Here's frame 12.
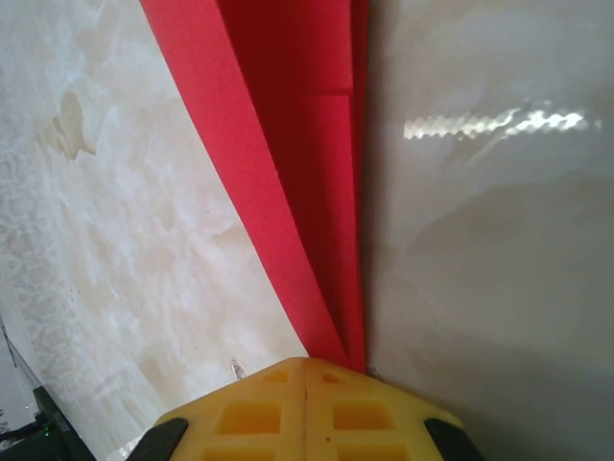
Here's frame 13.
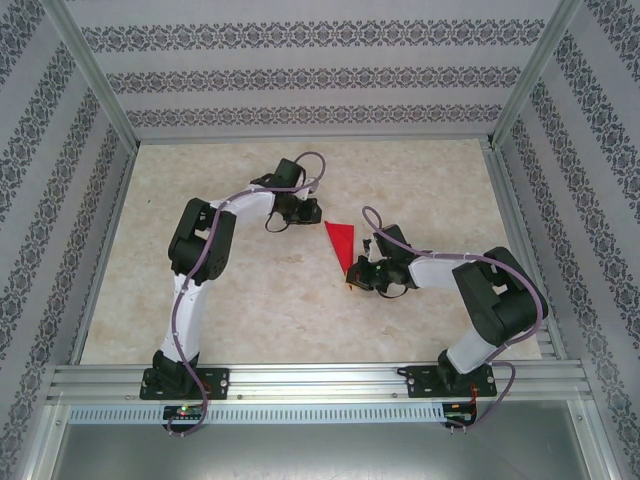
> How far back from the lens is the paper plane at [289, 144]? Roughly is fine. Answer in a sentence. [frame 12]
Seen from the camera, the paper plane at [289, 144] lies at a depth of 0.06 metres.
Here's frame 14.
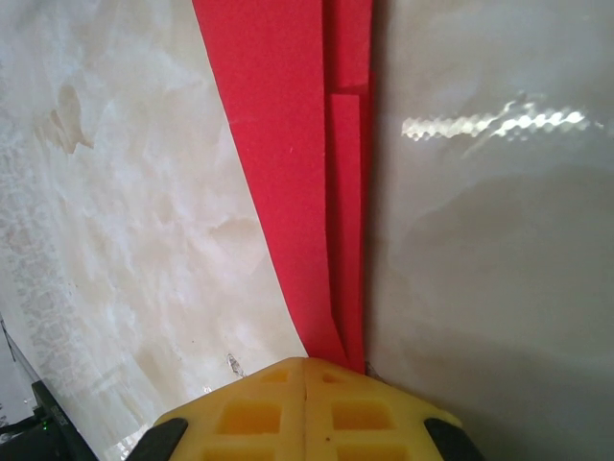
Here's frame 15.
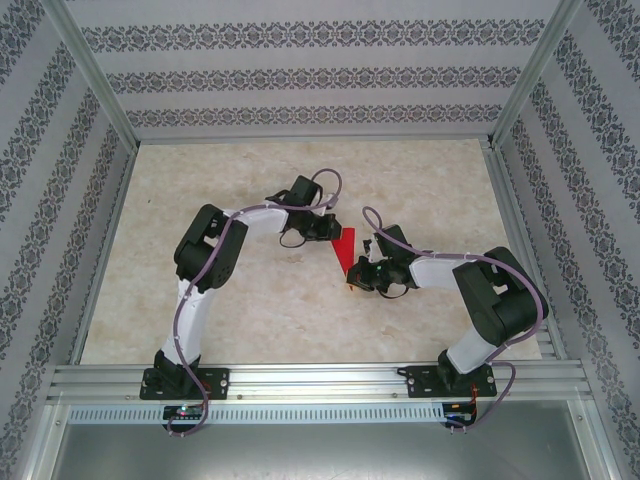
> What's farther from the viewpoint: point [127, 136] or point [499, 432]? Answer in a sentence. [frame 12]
In terms of distance to the camera, between point [127, 136] and point [499, 432] the larger belongs to point [127, 136].
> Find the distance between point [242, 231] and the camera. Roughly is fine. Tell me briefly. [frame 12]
Point [242, 231] sits 0.10 metres from the camera.
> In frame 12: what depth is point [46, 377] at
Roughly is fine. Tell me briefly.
Along the camera's viewing axis, point [46, 377] is 0.40 metres out.
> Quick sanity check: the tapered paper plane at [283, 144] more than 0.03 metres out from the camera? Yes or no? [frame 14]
yes
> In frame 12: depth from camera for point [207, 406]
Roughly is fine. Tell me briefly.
The picture puts point [207, 406] at a depth of 0.07 metres.
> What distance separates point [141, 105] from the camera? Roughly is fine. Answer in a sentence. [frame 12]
Relative to the camera, point [141, 105] sits at a depth of 0.11 metres.
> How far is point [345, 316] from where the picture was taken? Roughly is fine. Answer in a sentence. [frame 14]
Relative to the camera, point [345, 316] sits at a depth of 0.07 metres.
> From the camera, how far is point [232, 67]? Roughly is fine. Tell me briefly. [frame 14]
The z-distance from the camera to point [232, 67] is 0.07 metres.
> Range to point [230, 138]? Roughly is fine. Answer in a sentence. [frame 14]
Relative to the camera, point [230, 138] sits at a depth of 0.09 metres.
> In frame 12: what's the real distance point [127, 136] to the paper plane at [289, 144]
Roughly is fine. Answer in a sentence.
A string stretched from point [127, 136] to the paper plane at [289, 144] would measure 0.09 metres.
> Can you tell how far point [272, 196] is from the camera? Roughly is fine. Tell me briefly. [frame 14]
Point [272, 196] is at a depth of 0.08 metres.
